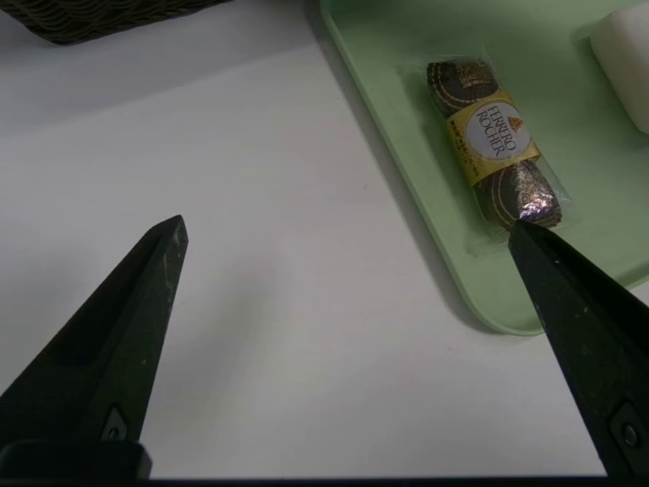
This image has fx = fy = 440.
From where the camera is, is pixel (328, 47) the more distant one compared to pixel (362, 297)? yes
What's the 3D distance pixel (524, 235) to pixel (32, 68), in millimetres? 292 mm
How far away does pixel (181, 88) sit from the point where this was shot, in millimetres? 269 mm
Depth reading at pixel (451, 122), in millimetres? 260 mm
